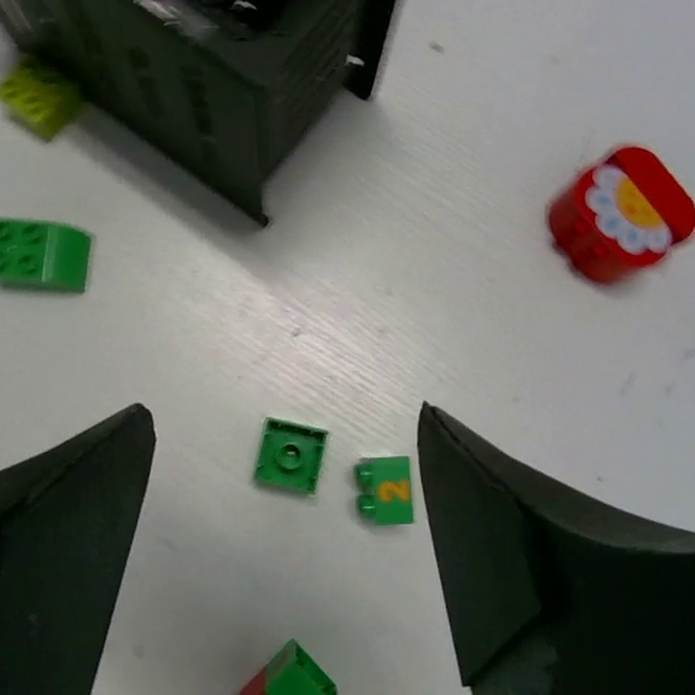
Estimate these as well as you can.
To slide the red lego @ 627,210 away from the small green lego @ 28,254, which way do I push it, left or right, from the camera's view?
right
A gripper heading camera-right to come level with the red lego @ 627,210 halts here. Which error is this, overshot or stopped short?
stopped short
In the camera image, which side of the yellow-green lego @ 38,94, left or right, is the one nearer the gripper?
right
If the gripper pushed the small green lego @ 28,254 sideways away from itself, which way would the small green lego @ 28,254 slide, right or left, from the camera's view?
left
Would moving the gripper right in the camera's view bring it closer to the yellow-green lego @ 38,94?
no
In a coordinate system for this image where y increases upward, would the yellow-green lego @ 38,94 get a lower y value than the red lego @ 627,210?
no
